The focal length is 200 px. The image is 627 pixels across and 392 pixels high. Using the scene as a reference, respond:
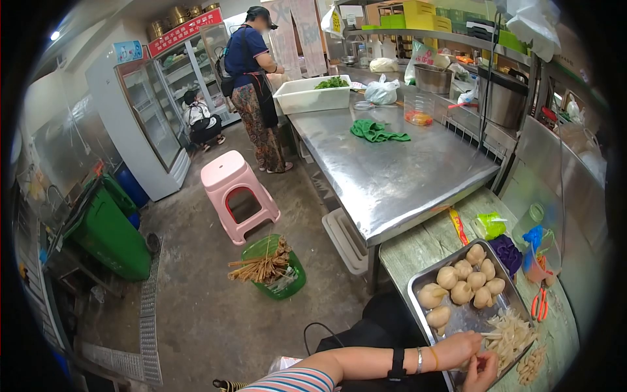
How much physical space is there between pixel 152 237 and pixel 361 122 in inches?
70.65

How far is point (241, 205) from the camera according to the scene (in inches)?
63.29

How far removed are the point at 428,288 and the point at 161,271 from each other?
1691 mm

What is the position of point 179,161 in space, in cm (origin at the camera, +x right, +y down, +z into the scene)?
(-155.3, -37.6, 189.6)

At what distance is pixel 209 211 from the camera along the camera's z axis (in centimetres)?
153.5

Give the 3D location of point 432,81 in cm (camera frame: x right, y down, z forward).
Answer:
(50.1, -48.4, 65.3)

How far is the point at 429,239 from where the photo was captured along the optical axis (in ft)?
1.655

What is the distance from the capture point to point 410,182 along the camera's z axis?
1.662ft

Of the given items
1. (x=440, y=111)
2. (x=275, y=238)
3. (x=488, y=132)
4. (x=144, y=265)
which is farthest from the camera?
(x=144, y=265)

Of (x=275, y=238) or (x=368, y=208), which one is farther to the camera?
(x=275, y=238)

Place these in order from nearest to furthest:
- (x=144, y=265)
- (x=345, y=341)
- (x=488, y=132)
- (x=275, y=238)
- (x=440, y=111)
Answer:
(x=345, y=341), (x=488, y=132), (x=440, y=111), (x=275, y=238), (x=144, y=265)

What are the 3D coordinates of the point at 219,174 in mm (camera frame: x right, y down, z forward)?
(-555, -117, 1063)

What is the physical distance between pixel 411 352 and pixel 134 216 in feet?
8.863

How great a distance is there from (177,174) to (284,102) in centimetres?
161.7

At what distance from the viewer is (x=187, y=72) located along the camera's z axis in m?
2.052

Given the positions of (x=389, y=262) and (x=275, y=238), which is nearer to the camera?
(x=389, y=262)

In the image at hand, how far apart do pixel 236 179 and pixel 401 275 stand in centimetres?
95.3

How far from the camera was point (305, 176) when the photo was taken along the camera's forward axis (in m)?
1.564

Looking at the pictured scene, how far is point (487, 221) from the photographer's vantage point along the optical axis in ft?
1.410

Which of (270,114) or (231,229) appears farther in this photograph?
(270,114)

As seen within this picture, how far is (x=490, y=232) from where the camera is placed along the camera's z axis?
0.411 metres

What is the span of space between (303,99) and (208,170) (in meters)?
0.701

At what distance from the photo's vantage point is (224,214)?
1122mm
